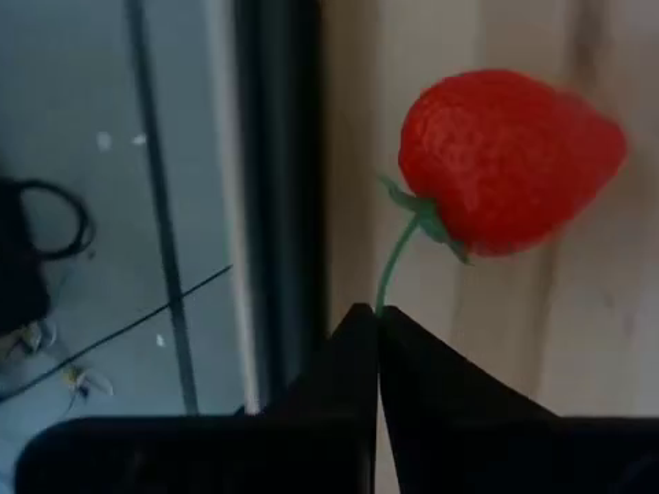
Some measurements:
The estimated width of the red strawberry located at 514,153 is 40 millimeters.
The camera sees the green stem located at 394,260 at a depth of 127 millimeters.
